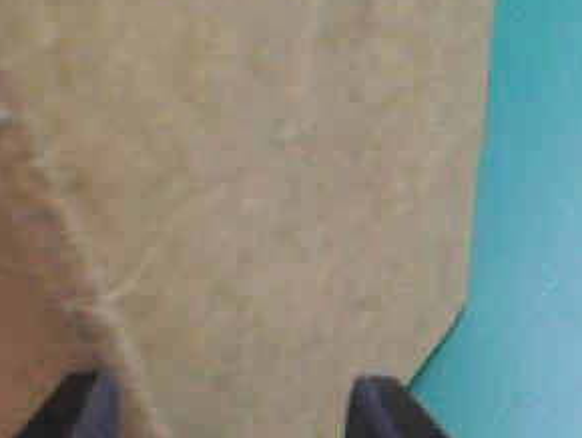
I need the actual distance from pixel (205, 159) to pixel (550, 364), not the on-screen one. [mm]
153 millimetres

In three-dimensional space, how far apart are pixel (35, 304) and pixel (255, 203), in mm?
36 millimetres

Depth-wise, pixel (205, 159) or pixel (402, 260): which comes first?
Pixel (205, 159)

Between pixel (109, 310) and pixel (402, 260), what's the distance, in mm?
96 millimetres

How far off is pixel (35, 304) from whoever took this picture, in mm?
116 millimetres

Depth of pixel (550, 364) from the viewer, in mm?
249 millimetres

